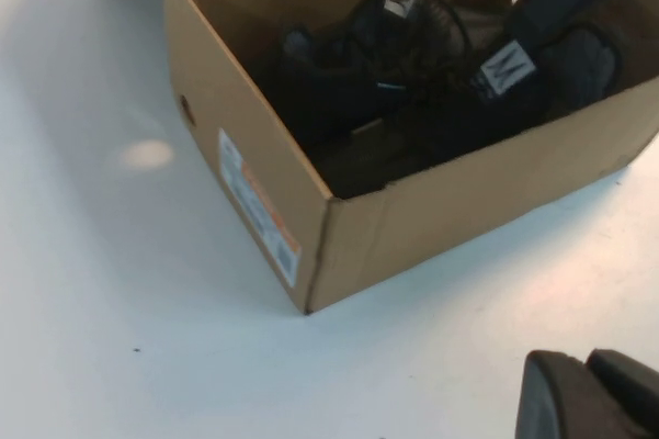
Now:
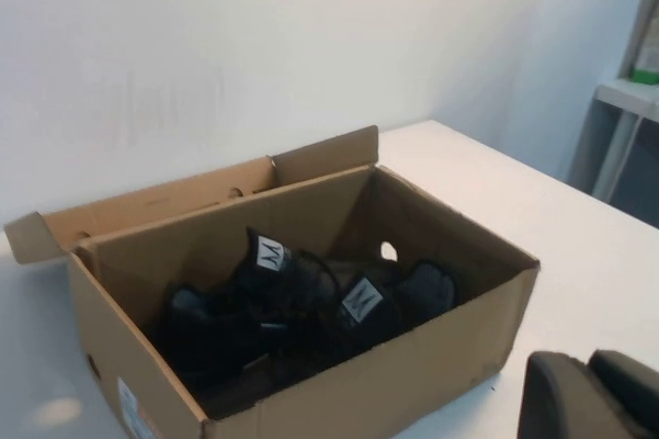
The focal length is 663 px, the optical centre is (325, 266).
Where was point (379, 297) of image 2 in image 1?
[531, 67]
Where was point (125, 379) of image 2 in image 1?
[230, 133]
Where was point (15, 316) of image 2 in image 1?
[94, 37]
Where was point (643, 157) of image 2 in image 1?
out of view
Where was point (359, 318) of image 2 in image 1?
[499, 90]
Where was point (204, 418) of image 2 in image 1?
[330, 196]
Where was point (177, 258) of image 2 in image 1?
out of view
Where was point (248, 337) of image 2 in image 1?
[361, 97]
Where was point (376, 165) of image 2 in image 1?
out of view
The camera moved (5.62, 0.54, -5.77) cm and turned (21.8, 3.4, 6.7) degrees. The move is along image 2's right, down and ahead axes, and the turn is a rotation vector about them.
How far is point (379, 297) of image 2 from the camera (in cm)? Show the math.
Match in image 1: (531, 67)
Lens distortion: small
Without the rotation = (531, 67) rotated by (-21.8, -3.4, -6.7) degrees = (472, 307)
Parallax in x = 472 - 379 = 93 px
Pixels from centre = 472 - 325 = 147 px
Depth = (focal length · move right - pixels from centre · move ahead) / parallax = (663 · 5.62 - 147 · (-5.77)) / 93 = (3726.06 - (-848.19)) / 93 = 4574.25 / 93 = 49.2 cm
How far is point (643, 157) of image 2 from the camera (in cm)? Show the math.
Match in image 1: out of view, so can't triangulate
Estimated depth ≈ 145.2 cm
